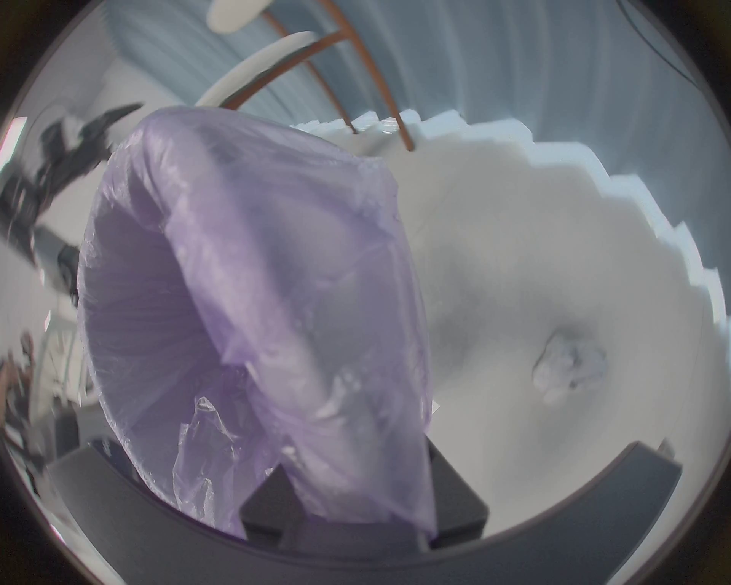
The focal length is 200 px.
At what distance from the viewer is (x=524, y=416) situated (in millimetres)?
240

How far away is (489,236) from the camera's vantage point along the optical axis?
357 mm

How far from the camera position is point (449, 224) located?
403 millimetres

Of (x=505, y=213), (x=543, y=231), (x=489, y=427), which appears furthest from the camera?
(x=505, y=213)

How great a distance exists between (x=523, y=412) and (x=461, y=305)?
224 mm

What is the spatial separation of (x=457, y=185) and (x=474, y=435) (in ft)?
1.740

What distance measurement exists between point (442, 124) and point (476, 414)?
2.612ft

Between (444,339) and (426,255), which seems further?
(426,255)

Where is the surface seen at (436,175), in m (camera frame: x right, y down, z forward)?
(0.186, -0.306, 0.454)

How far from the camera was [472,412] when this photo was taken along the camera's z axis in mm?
282

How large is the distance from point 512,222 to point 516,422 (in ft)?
1.252

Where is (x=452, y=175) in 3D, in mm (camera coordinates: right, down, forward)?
(222, -297, 431)

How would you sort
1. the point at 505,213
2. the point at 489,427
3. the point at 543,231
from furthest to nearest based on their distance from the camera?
the point at 505,213, the point at 543,231, the point at 489,427

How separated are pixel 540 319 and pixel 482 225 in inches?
8.70

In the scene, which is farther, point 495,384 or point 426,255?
point 426,255

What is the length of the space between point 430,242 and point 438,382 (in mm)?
285

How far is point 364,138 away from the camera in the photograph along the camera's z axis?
26.09 inches

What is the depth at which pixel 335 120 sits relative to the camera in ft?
2.764

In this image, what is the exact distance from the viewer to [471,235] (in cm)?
37.6

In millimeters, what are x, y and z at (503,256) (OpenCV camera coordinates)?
(272, -71, 336)

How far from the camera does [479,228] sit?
14.58 inches

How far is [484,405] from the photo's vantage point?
0.278 meters
